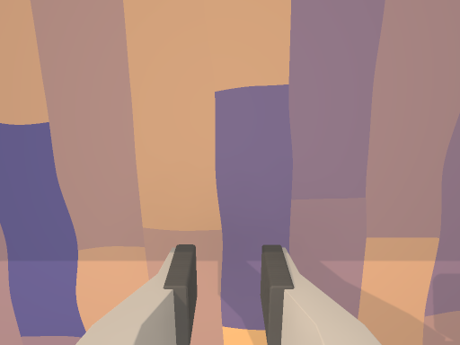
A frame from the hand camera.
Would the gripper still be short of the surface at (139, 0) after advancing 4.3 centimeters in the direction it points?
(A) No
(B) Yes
A
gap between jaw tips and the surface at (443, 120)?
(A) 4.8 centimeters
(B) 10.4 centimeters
B
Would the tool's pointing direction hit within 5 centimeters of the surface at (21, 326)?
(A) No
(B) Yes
A
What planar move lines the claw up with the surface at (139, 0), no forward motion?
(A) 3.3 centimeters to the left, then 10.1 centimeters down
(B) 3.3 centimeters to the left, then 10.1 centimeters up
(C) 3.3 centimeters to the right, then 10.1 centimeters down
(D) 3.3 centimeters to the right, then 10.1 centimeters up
B
